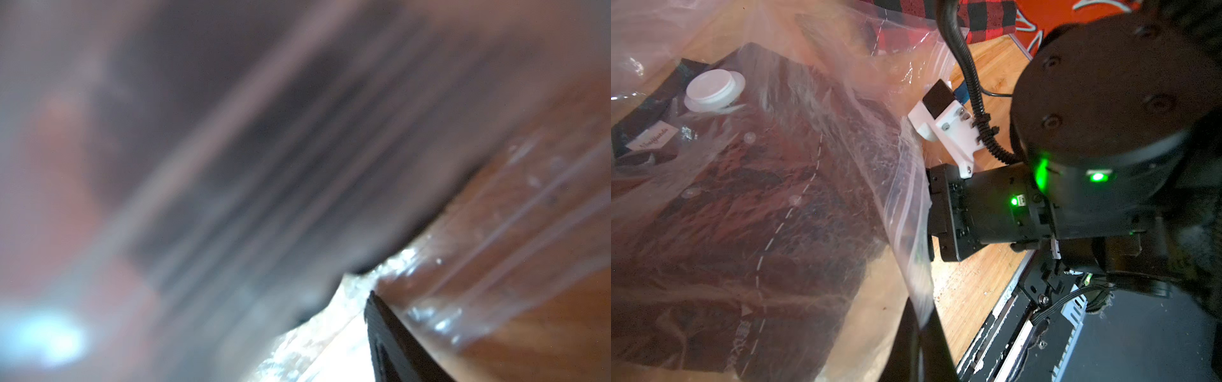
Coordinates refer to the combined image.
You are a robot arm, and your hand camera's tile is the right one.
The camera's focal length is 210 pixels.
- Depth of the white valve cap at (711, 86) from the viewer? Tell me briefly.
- The camera sees the white valve cap at (711, 86) at a depth of 21.1 centimeters.
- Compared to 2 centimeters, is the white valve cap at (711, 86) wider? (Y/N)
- Y
